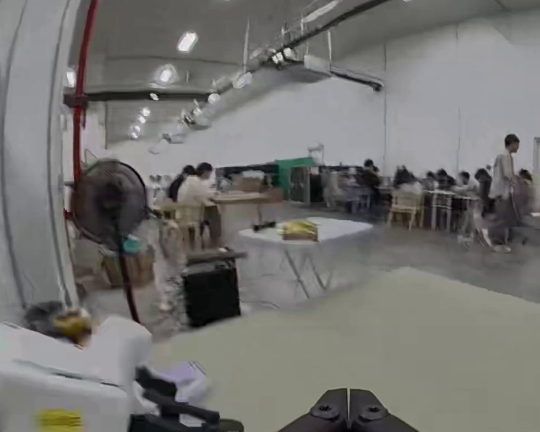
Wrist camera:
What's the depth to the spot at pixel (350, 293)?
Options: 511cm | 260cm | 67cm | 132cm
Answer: 132cm
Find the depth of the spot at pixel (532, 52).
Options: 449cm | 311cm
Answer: 449cm
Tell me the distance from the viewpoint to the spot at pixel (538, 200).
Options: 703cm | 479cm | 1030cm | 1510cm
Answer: 479cm
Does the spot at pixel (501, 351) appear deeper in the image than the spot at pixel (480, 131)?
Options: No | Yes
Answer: No
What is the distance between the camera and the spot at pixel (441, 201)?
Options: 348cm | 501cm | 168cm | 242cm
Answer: 501cm
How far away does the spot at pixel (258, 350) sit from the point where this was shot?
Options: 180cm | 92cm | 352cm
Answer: 92cm
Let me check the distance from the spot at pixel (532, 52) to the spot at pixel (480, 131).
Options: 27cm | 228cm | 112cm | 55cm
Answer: 228cm
